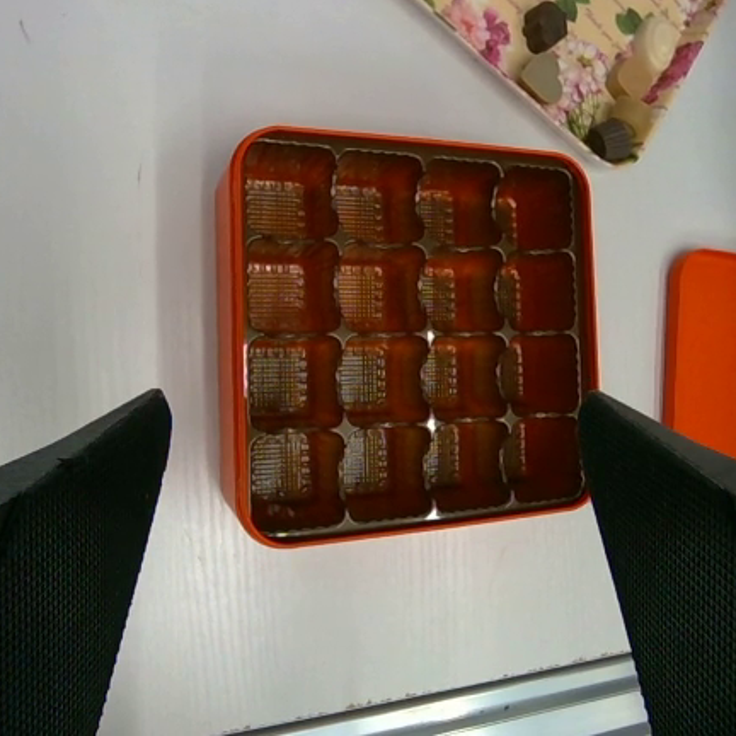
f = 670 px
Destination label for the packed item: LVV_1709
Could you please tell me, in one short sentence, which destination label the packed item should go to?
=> The packed item should go to LVV_1709.
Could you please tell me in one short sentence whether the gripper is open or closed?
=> The gripper is open.
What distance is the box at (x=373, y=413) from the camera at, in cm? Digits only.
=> 33.5
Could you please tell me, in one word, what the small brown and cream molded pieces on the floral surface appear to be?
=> Chocolates
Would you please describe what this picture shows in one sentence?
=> An empty red box with a brown divided insert sits on a white surface between two black gripper fingers, with a floral tray of chocolates at the top right and a plain orange-red object at the right edge.
